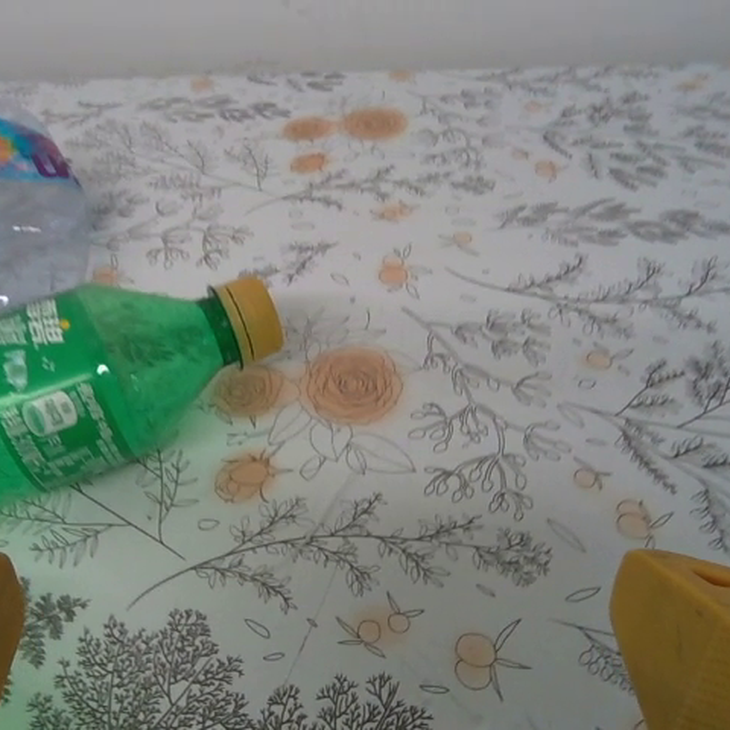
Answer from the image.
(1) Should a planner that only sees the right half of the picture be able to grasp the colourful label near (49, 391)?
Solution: no
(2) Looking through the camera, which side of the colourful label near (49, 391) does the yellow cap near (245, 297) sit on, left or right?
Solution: right
